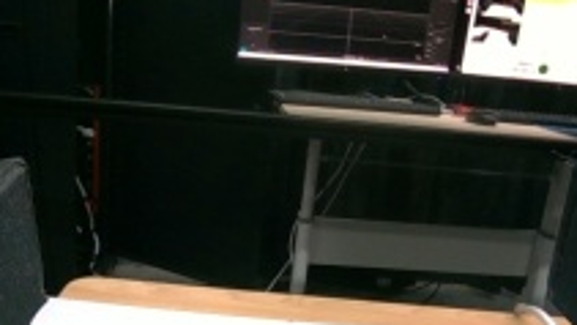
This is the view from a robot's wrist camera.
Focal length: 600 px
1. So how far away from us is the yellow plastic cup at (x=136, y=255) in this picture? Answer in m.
I can't tell, because I don't see any yellow plastic cup.
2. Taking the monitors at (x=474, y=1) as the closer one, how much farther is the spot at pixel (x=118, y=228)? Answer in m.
It's 0.36 m deeper.
